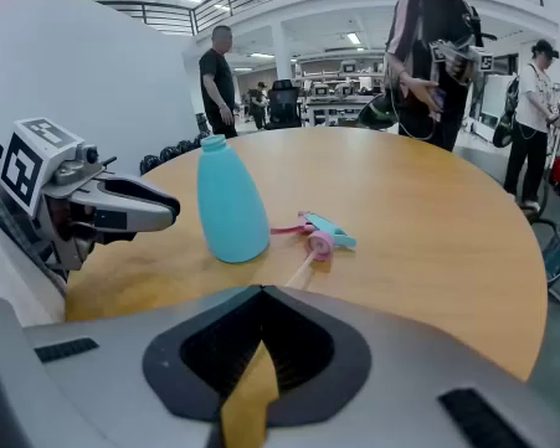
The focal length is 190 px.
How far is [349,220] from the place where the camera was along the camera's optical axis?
26.3cm

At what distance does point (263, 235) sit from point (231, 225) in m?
0.046

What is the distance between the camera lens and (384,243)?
219 mm

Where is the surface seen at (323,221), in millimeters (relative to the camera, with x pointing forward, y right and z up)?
(233, 54, 3)

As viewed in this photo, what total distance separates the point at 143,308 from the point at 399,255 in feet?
0.941

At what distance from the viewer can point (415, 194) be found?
0.967ft

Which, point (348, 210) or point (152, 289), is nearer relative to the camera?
point (152, 289)

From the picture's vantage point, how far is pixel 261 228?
211 millimetres

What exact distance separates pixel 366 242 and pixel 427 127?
32.16 inches

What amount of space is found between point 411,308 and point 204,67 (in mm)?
1806

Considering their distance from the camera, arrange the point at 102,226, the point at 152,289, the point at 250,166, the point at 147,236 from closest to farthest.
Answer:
the point at 102,226 < the point at 152,289 < the point at 147,236 < the point at 250,166

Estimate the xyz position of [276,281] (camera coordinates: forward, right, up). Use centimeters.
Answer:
(19.4, -0.3, -5.9)

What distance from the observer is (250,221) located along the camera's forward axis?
194 mm

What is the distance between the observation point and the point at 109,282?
0.613 feet

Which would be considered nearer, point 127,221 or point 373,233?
point 127,221

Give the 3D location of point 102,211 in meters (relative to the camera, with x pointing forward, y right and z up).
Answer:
(0.130, -0.163, 0.006)

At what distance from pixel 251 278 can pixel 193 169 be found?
0.448 meters

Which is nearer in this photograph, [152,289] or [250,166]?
[152,289]

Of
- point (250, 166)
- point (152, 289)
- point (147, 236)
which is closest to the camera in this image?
point (152, 289)

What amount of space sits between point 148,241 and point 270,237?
7.61 inches

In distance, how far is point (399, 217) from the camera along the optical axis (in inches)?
9.97

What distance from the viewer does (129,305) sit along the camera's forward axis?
16.4 cm

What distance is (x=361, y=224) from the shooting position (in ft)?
0.829
